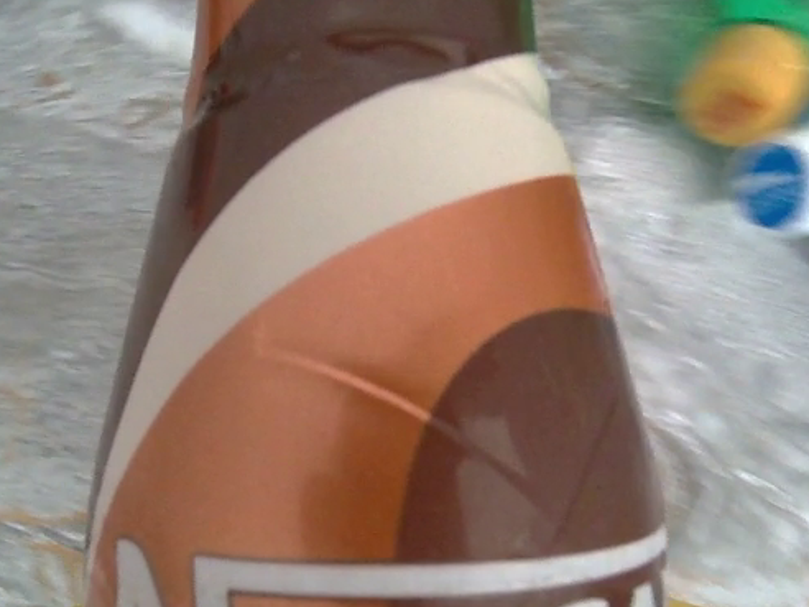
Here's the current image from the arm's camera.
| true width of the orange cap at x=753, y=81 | 1.3 inches |
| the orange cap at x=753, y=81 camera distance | 7.0 inches |
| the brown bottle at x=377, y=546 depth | 2.0 inches |
